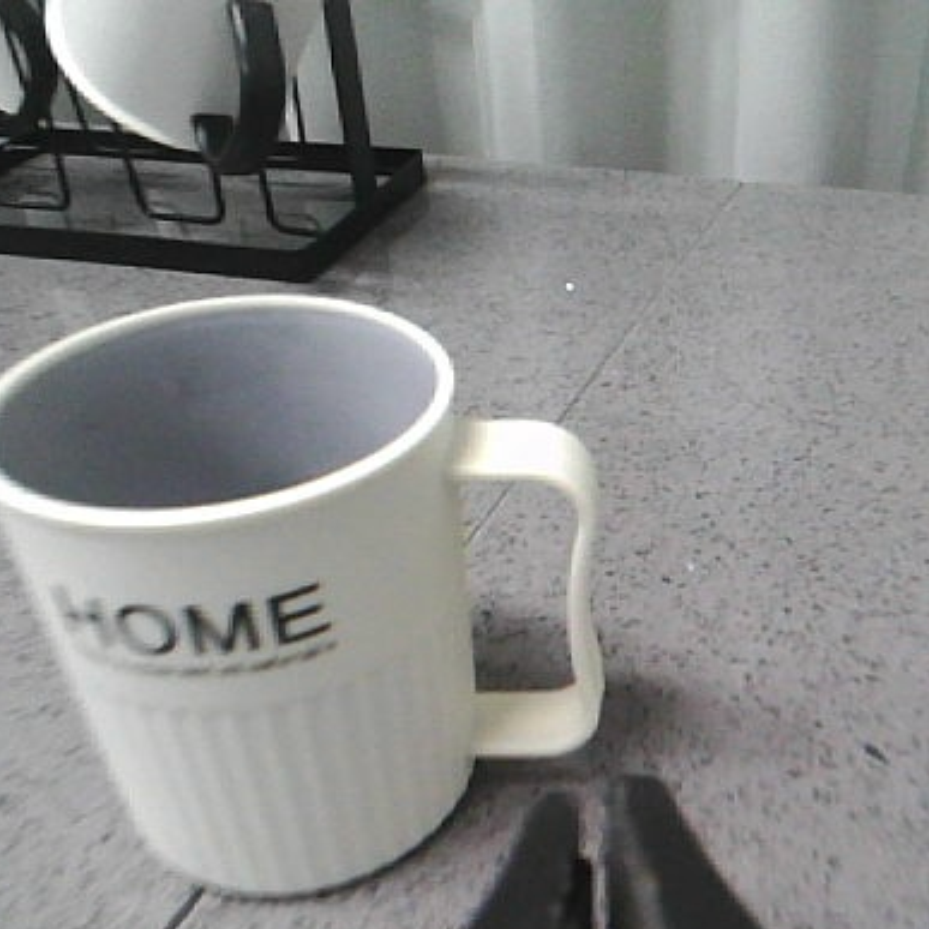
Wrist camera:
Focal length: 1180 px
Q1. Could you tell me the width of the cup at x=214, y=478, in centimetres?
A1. Roughly 9.7 centimetres.

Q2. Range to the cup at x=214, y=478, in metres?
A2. Roughly 0.245 metres.

